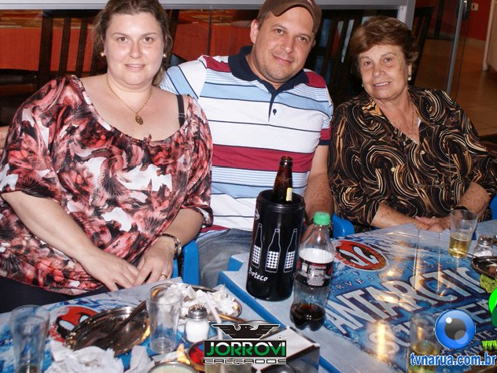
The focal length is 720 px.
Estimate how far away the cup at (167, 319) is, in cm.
130.0
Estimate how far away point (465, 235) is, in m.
1.722
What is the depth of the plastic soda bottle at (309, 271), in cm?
134.8
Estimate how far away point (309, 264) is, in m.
1.315
